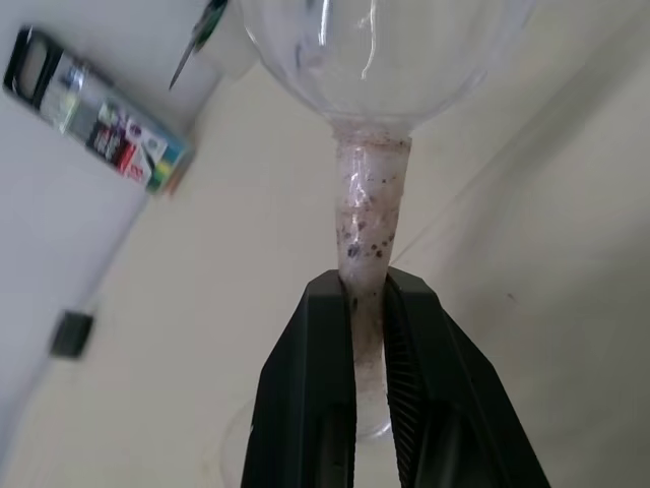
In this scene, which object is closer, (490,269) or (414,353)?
(414,353)

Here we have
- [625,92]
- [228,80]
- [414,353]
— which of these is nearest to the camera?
[414,353]

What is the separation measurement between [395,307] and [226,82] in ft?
1.54

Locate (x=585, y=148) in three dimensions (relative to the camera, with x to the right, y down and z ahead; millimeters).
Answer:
(83, -31, 126)

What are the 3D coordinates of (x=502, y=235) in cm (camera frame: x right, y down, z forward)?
(6.2, -0.3, 13.8)

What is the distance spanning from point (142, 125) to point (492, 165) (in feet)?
1.31

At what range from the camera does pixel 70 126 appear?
0.45 meters

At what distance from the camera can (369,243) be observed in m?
0.09

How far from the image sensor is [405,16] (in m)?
0.09

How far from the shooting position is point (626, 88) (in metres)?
0.12

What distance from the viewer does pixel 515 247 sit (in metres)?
0.13

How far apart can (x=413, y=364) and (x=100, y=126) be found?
1.571 ft

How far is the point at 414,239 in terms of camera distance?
169mm

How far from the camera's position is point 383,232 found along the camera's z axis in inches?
3.41

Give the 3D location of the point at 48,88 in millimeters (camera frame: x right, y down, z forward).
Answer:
(-299, -171, 430)

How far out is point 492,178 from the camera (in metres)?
0.15

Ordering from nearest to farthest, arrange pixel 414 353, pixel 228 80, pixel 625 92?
1. pixel 414 353
2. pixel 625 92
3. pixel 228 80

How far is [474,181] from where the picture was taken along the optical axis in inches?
6.12

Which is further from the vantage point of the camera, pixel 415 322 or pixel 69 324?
pixel 69 324

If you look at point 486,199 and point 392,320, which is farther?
point 486,199

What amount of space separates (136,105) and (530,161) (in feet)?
1.43

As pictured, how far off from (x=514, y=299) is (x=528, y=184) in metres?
0.04

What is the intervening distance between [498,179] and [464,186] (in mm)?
14
